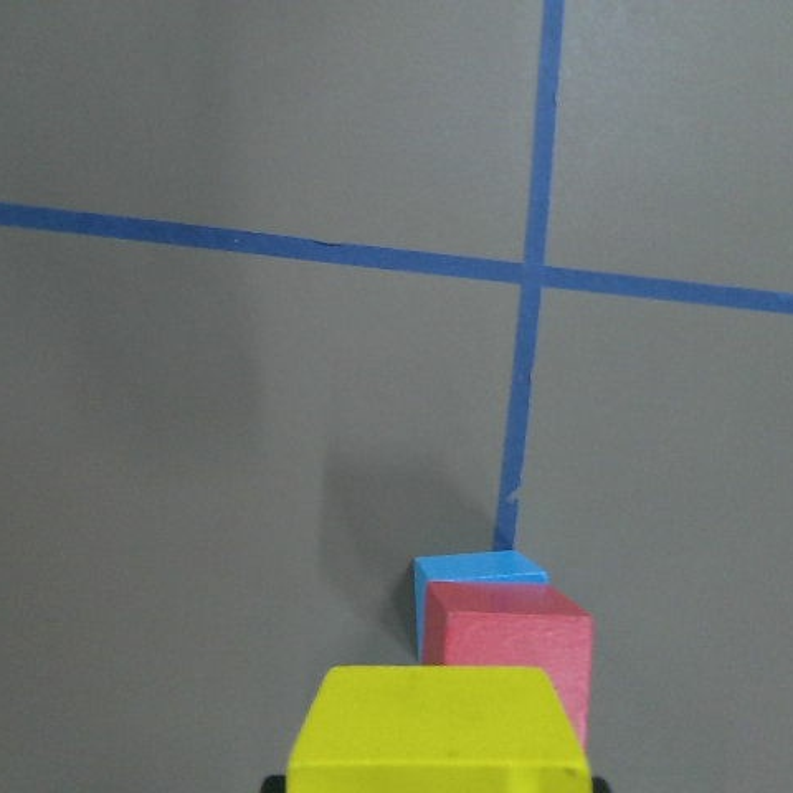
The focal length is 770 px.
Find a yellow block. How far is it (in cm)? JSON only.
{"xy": [385, 727], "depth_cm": 14.7}
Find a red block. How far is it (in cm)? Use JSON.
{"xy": [481, 623], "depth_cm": 25.6}
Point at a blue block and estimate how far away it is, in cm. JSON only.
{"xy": [496, 565], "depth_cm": 33.4}
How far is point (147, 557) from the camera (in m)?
0.345
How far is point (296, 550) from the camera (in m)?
0.352
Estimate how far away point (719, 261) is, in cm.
37.0
